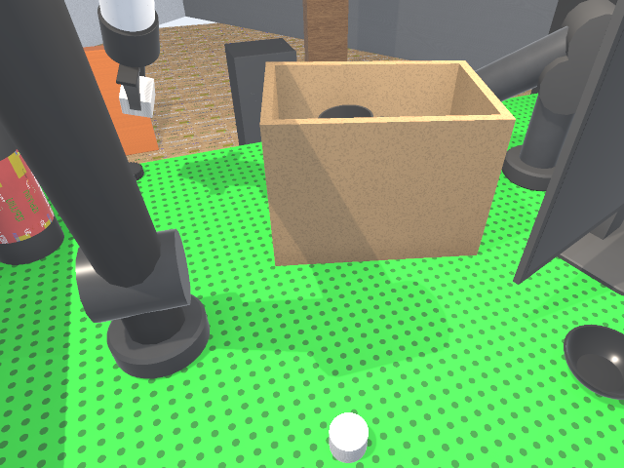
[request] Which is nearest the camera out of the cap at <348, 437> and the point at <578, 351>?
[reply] the cap at <348, 437>
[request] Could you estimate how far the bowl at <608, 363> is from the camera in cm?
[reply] 50.2 cm
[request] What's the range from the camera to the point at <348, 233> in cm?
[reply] 61.8 cm
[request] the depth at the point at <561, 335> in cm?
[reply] 53.9 cm
